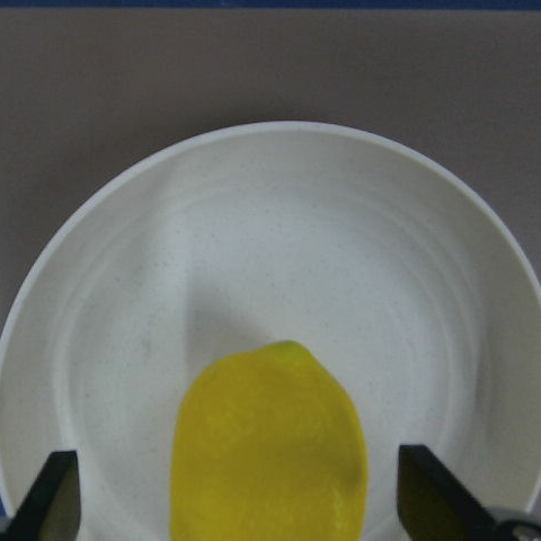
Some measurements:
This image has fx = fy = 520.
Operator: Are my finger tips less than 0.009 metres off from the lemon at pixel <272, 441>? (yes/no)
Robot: No
